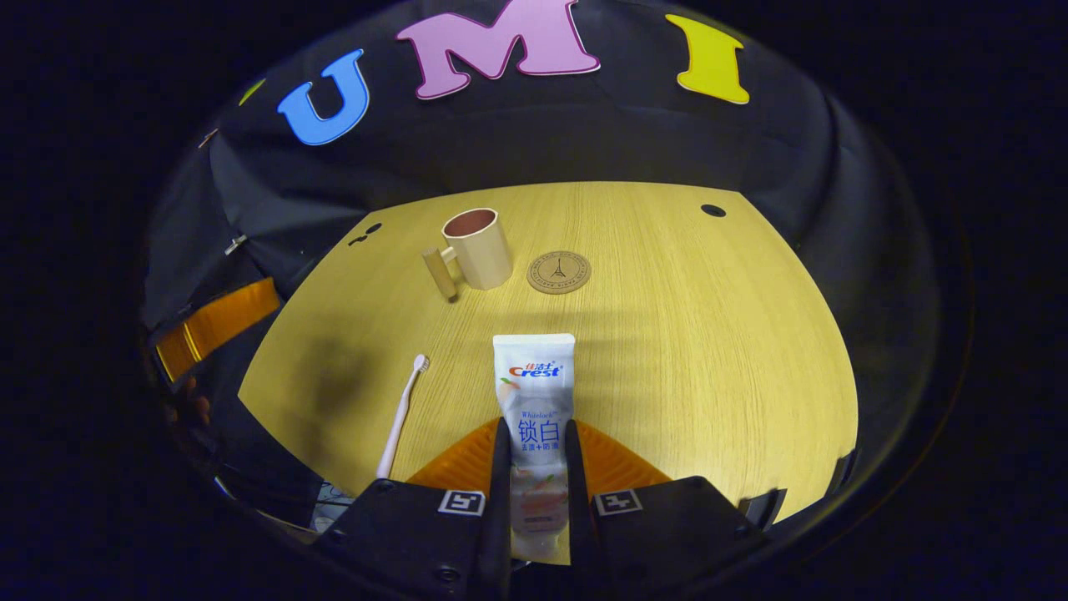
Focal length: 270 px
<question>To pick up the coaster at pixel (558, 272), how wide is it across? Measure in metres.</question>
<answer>0.093 m</answer>
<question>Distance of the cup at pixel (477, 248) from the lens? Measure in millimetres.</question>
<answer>334 mm</answer>
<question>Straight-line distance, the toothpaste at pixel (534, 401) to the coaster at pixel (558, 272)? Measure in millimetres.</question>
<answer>285 mm</answer>
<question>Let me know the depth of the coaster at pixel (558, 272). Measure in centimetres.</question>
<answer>39.0 cm</answer>
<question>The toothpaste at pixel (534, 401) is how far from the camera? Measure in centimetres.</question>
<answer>13.2 cm</answer>
